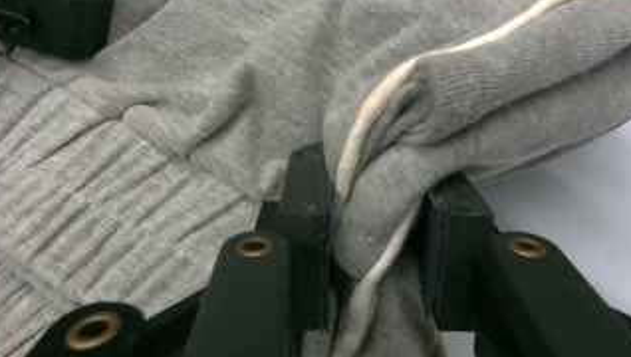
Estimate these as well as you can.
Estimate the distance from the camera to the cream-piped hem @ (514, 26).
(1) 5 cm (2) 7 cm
2

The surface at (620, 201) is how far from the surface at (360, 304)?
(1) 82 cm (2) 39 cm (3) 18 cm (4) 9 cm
4

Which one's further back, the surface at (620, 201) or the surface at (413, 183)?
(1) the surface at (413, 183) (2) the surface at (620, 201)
2

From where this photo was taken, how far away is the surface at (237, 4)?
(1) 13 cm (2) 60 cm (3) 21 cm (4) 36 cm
1

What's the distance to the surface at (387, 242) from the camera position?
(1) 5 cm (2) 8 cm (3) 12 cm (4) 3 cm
2

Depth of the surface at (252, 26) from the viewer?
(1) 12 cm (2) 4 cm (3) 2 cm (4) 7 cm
1

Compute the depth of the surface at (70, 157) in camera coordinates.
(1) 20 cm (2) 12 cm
2

